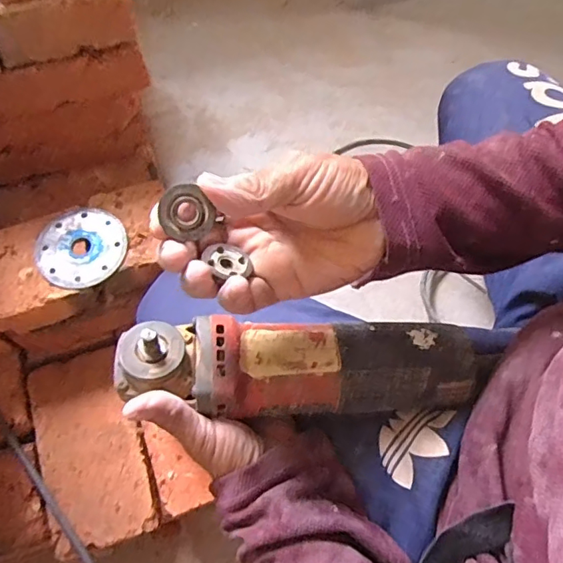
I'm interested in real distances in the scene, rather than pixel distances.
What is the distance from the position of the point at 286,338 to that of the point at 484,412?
13.8cm

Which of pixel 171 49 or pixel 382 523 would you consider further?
pixel 171 49

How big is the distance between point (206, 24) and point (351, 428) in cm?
78.2

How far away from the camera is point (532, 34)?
0.956 m

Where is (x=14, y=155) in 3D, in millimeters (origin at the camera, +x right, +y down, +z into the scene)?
(-285, -134, 555)

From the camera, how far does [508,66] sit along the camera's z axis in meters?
0.554

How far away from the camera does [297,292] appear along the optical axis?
30.4cm

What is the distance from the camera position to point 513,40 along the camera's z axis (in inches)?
37.00

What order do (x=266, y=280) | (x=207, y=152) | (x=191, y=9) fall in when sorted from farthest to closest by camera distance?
1. (x=191, y=9)
2. (x=207, y=152)
3. (x=266, y=280)

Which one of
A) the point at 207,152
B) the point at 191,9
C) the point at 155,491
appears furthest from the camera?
the point at 191,9

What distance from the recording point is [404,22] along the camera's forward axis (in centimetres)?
92.0

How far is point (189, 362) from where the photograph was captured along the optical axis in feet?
1.123

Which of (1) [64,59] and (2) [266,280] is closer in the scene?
(2) [266,280]

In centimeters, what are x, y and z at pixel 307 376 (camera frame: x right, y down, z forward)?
(1.7, 6.3, 34.1)

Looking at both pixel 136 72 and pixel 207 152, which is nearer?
pixel 136 72

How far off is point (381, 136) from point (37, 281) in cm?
57.2

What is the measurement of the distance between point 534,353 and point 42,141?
503mm

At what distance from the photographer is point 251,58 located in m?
0.913

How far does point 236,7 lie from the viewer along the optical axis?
0.926 m

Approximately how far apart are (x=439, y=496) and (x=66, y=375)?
1.343 feet

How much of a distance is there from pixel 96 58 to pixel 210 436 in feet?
1.221

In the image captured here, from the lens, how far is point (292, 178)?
273mm

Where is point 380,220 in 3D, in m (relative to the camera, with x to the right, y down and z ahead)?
(0.057, -0.035, 0.296)
